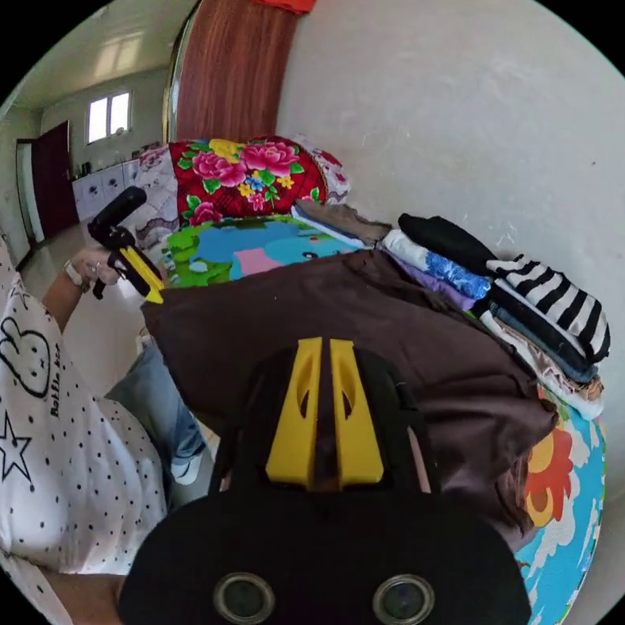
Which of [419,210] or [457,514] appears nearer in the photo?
[457,514]

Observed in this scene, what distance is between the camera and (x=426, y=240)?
0.76 m

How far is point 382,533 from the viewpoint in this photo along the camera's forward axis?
3.3cm

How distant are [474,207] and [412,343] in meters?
0.90

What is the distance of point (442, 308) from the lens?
57.7 centimetres

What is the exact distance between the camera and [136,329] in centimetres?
138.0

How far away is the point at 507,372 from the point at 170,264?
3.465ft

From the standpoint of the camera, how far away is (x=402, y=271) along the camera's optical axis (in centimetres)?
71.6

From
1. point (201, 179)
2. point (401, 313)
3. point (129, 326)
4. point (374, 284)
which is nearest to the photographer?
point (401, 313)

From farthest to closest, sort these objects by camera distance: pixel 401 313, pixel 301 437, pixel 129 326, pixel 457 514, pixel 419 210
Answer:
pixel 129 326 → pixel 419 210 → pixel 401 313 → pixel 301 437 → pixel 457 514

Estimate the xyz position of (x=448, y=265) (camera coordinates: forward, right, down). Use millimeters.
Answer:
(676, 457, -173)

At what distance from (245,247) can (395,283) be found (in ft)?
1.75

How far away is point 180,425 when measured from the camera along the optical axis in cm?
55.7

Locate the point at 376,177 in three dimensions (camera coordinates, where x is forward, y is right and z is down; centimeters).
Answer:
(122.7, 37.2, -83.8)

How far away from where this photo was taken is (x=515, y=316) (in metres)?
0.54

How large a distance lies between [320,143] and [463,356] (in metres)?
1.68

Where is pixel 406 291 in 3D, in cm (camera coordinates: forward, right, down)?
(63.2, 27.6, -6.7)

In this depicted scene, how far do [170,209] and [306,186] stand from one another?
707mm

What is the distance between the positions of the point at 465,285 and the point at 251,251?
0.73 metres

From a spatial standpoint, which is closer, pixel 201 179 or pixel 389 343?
pixel 389 343

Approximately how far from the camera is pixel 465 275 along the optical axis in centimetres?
63.2

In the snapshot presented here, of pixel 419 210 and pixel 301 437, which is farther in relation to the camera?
pixel 419 210

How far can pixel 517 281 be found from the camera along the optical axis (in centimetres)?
50.9
